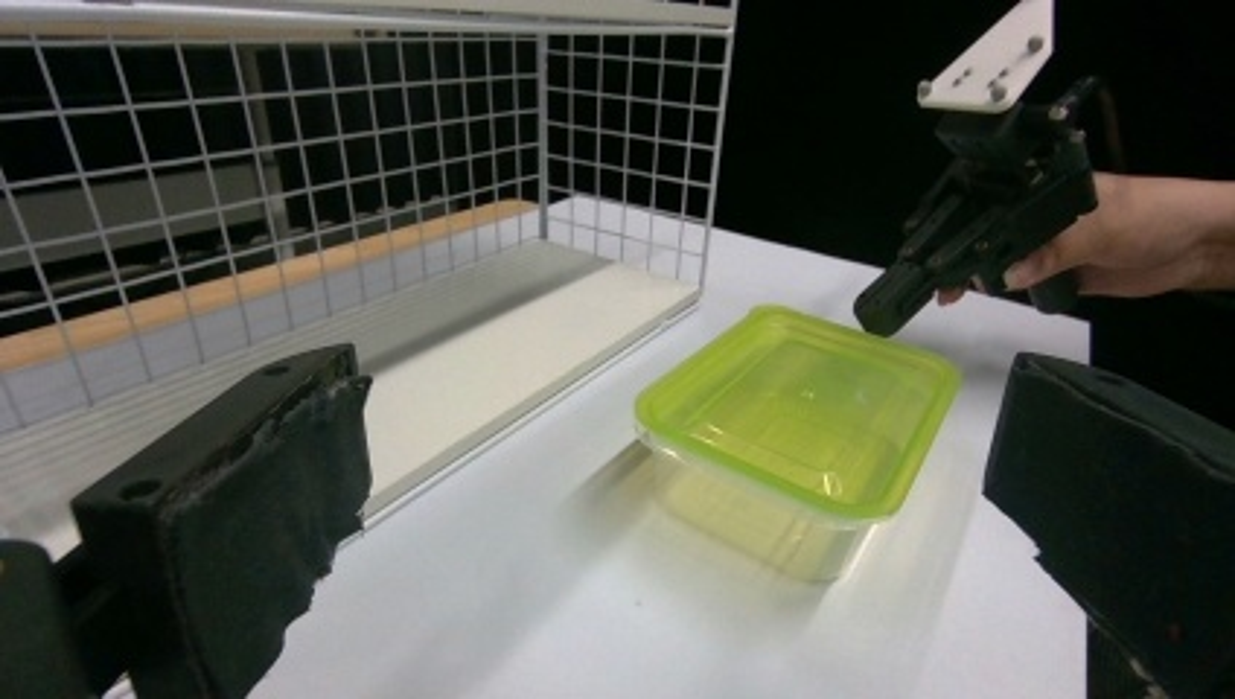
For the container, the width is 0.117 meters.
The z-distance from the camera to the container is 0.321 meters.
